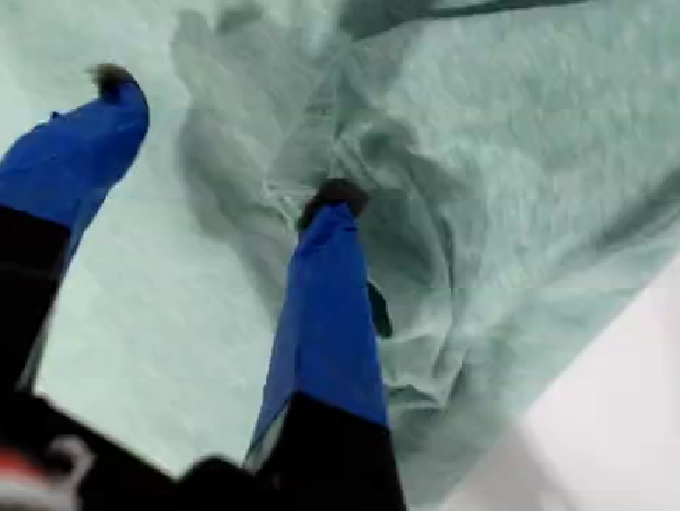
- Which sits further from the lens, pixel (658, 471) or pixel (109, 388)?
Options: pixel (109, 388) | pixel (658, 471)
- pixel (109, 388)
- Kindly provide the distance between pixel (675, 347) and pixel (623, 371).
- 14mm
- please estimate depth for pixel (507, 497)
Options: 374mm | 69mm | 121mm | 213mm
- 213mm
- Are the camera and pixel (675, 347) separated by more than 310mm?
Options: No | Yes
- No
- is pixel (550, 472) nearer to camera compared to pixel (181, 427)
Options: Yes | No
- Yes
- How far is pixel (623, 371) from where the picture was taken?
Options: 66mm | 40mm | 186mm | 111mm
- 186mm
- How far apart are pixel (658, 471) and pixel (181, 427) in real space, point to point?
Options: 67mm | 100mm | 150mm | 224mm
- 150mm
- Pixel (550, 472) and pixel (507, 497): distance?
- 17mm
